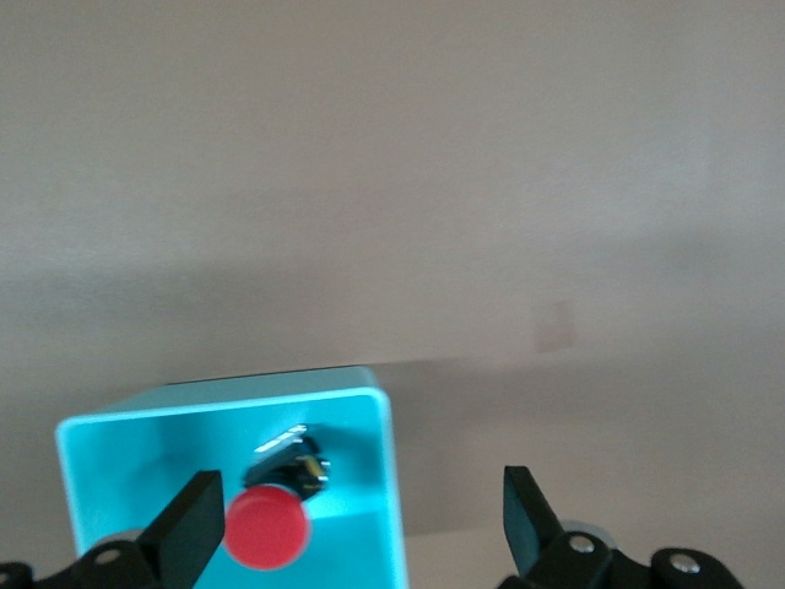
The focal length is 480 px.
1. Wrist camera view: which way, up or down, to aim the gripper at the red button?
Down
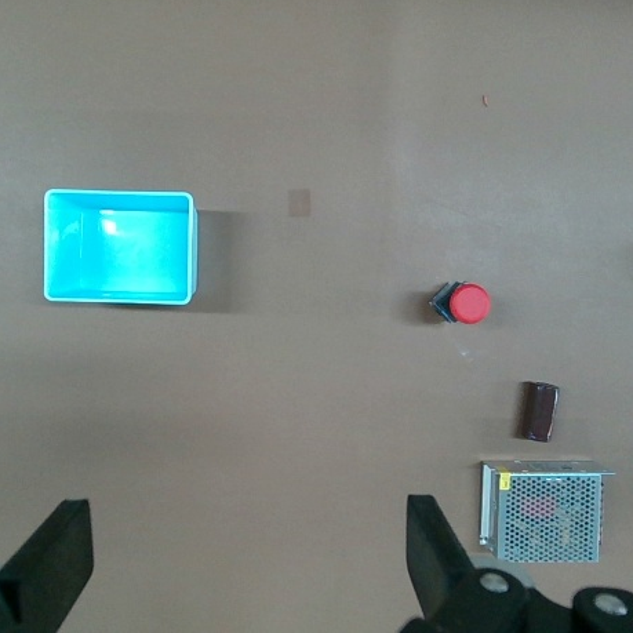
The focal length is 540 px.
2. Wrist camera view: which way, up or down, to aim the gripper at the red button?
Up
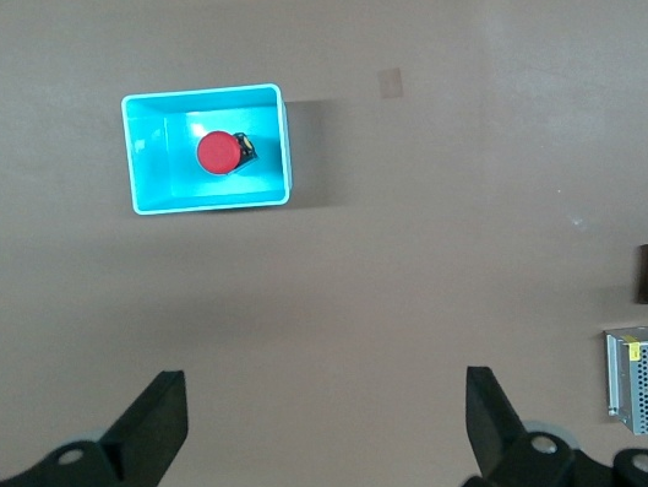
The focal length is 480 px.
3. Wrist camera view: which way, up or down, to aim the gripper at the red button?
Up
